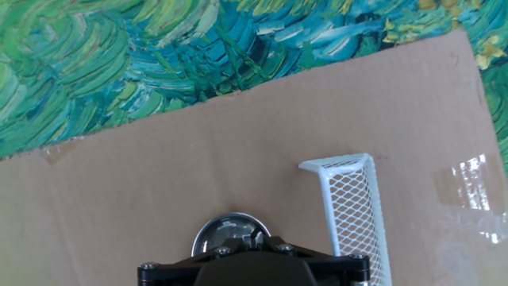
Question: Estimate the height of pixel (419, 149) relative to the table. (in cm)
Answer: roughly 0.0 cm

